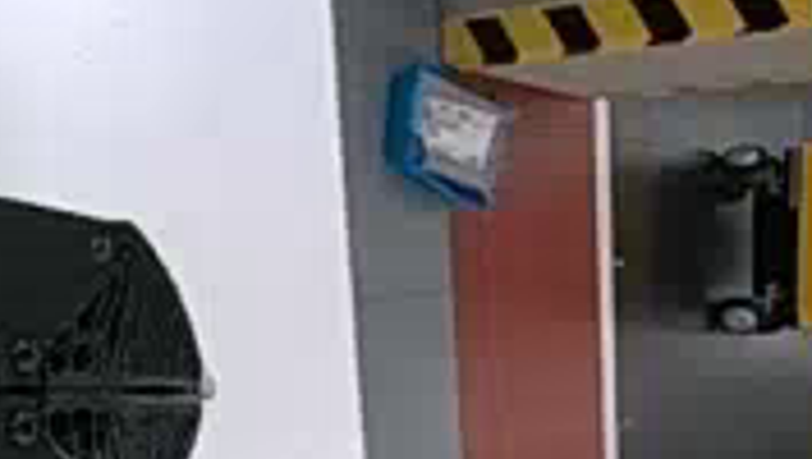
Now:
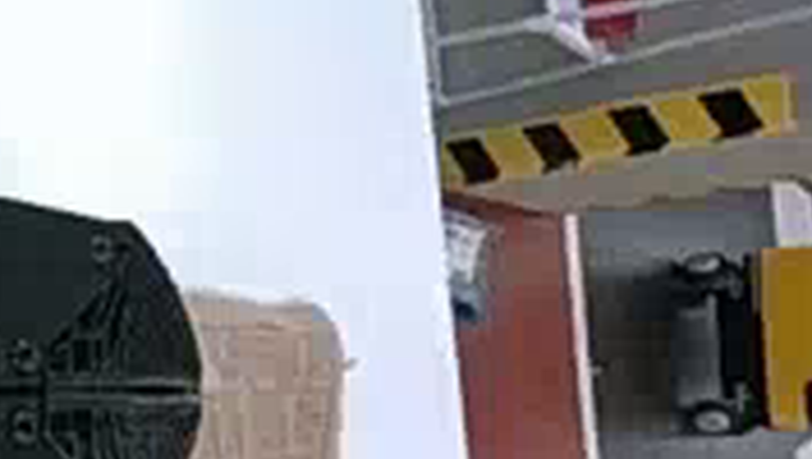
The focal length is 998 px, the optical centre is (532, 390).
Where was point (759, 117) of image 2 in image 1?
[785, 10]
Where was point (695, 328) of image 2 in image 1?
[729, 223]
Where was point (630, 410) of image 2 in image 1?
[656, 304]
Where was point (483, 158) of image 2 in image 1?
[502, 38]
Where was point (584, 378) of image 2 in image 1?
[605, 271]
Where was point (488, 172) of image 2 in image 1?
[507, 53]
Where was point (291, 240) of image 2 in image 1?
[145, 166]
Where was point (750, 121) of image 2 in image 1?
[776, 15]
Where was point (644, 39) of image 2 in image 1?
out of view
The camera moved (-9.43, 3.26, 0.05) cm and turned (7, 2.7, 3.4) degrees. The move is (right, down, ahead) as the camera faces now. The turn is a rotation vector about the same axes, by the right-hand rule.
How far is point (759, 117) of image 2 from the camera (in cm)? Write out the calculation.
In image 1: (785, 10)
Lens distortion: small
With the camera's turn undone = (785, 10) rotated by (-7, -2.7, -3.4) degrees = (709, 135)
Disparity in x = 709 - 759 = -50 px
Pixels from centre = 709 - 532 = 177 px
Depth = (focal length * move right - pixels from centre * move ahead) / disparity = (998 * (-9.43) - 177 * 0.05) / (-50) = (-9411.14 - 8.85) / (-50) = -9419.99 / (-50) = 188.4 cm
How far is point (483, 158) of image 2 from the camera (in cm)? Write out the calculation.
In image 1: (502, 38)
Lens distortion: small
With the camera's turn undone = (502, 38) rotated by (-7, -2.7, -3.4) degrees = (440, 173)
Disparity in x = 440 - 483 = -43 px
Pixels from centre = 440 - 532 = -92 px
Depth = (focal length * move right - pixels from centre * move ahead) / disparity = (998 * (-9.43) - (-92) * 0.05) / (-43) = (-9411.14 - (-4.6)) / (-43) = -9406.54 / (-43) = 218.8 cm
